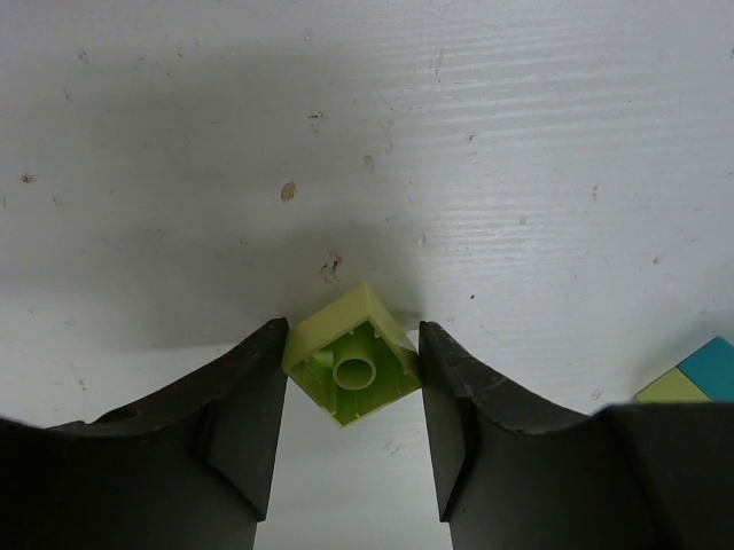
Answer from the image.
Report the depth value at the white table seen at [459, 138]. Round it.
0.13m
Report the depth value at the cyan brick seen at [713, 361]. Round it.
0.17m
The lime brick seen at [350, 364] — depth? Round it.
0.14m
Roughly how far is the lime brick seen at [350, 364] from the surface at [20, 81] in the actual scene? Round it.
0.11m
